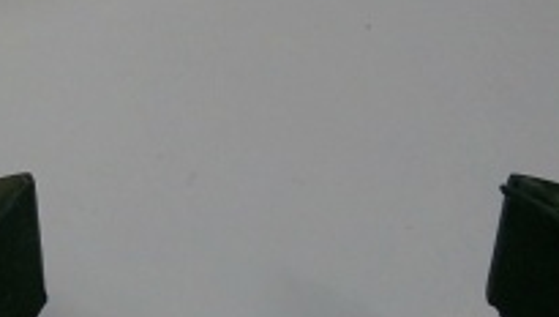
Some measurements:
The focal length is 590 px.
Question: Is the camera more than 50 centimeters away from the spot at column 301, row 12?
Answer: No

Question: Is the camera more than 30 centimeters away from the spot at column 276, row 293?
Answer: No

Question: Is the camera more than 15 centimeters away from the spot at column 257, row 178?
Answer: Yes

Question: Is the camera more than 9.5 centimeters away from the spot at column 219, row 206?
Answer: Yes

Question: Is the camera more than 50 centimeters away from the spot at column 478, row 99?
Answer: No

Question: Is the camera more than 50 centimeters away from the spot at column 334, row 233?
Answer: No

